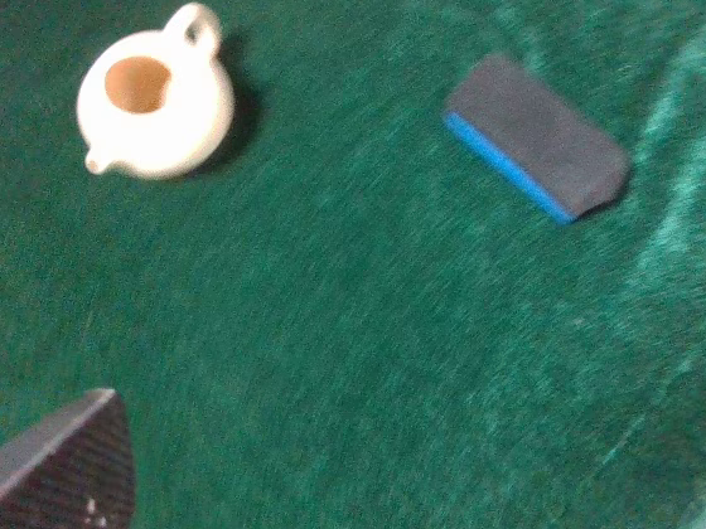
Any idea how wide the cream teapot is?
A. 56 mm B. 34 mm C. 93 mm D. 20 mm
C. 93 mm
